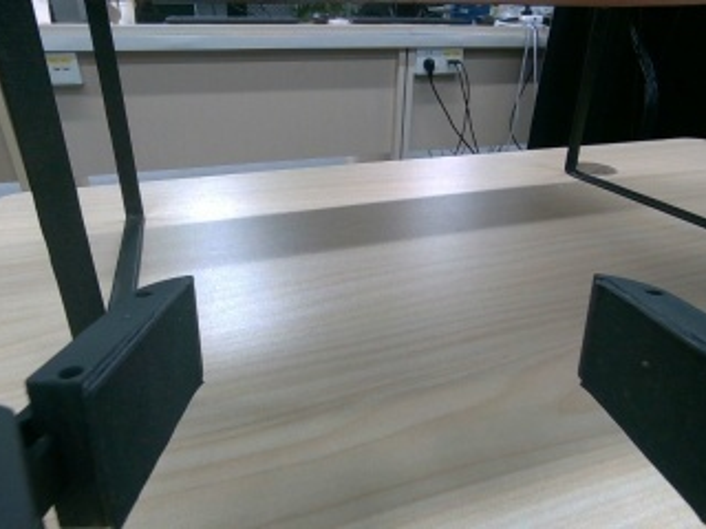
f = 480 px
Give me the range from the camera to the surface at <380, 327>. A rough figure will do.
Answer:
21 centimetres.
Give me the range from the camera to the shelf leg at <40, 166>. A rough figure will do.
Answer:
13 centimetres.
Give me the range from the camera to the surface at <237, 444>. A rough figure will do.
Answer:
15 centimetres.
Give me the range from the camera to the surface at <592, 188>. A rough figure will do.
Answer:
40 centimetres.
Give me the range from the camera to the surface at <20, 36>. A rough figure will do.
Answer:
12 centimetres.
